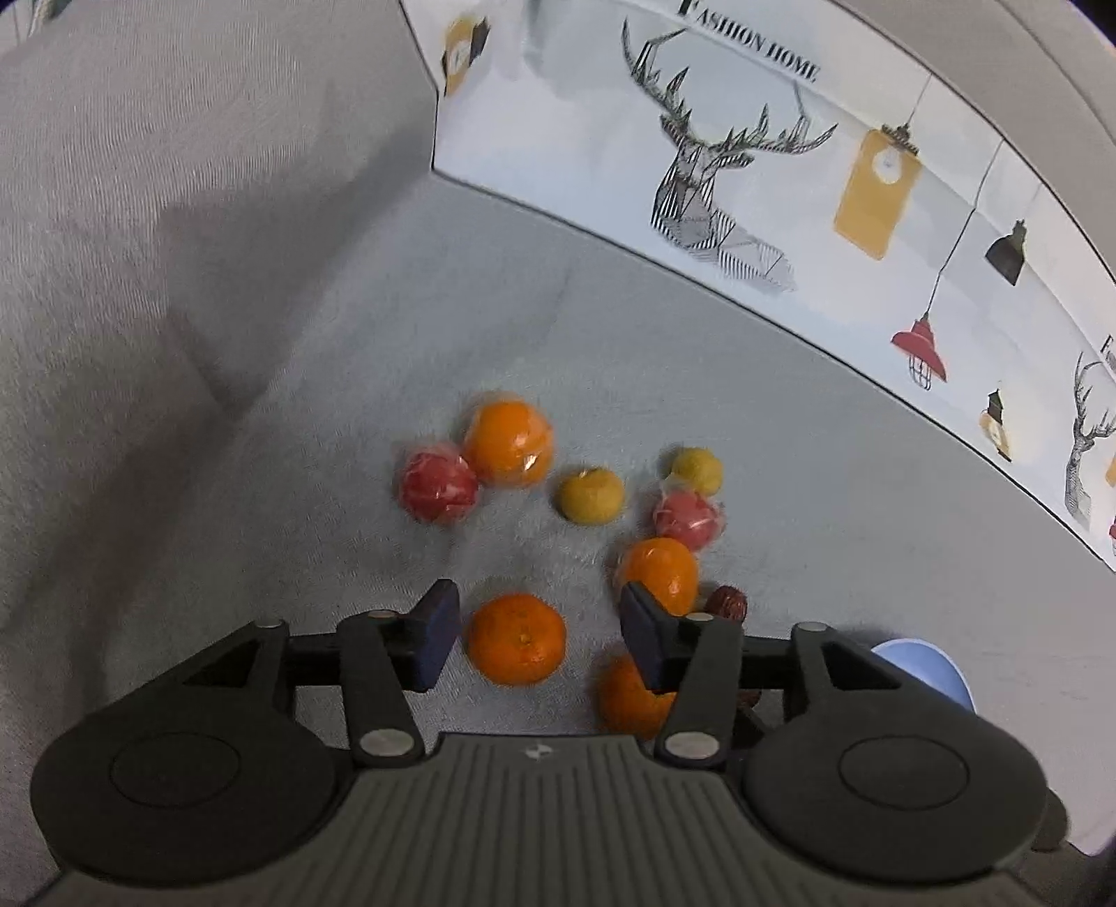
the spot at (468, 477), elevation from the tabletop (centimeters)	2
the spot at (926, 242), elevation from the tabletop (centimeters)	8
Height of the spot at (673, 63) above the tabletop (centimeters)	9
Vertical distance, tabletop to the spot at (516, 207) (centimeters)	0
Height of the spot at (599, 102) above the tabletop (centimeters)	4
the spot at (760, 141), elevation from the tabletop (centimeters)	6
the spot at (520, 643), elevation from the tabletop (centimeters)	3
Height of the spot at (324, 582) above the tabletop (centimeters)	0
